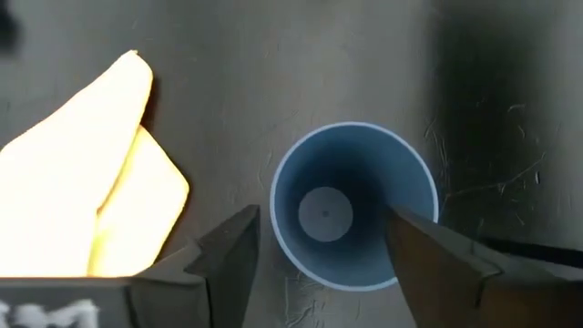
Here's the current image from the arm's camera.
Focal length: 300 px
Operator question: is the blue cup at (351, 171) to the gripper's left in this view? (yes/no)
No.
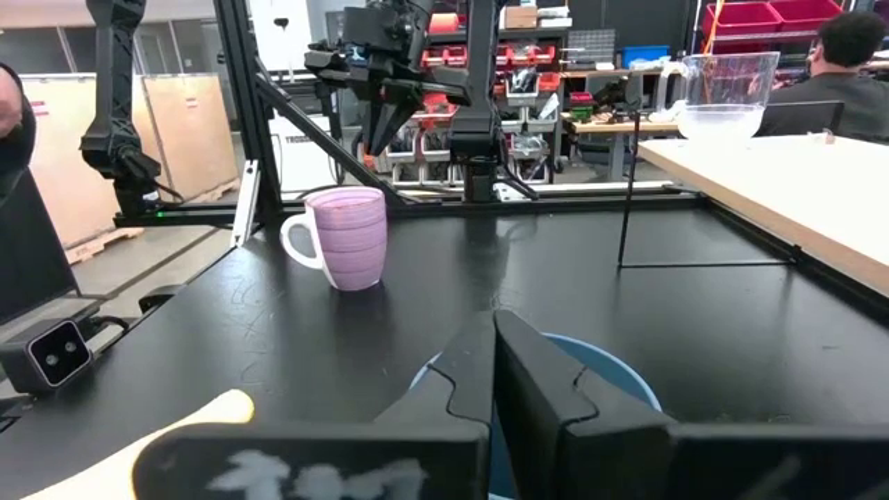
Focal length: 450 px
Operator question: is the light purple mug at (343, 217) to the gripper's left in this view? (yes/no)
Yes.
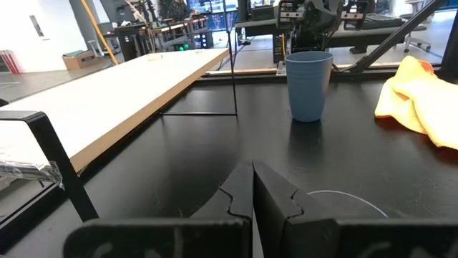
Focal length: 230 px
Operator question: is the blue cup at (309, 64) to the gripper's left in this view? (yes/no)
No.
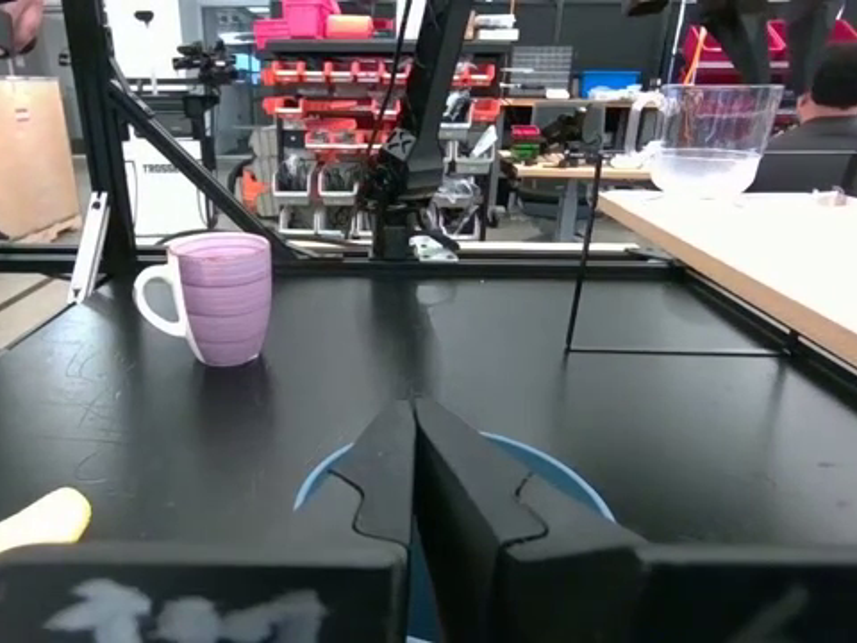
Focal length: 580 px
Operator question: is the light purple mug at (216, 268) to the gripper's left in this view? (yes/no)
Yes.
